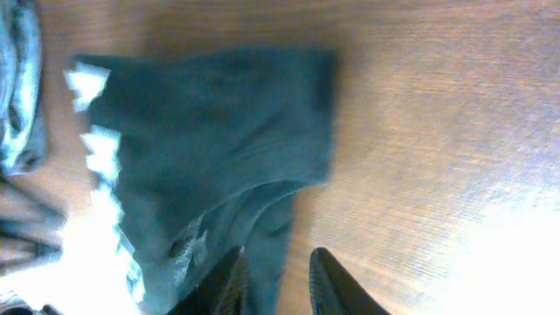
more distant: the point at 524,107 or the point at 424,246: The point at 424,246
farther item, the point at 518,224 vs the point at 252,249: The point at 252,249
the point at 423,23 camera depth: 5.3 in
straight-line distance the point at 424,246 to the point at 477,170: 2.0 in
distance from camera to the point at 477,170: 5.4 in
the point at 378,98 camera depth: 6.0 in
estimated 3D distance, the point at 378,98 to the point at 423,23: 1.6 in
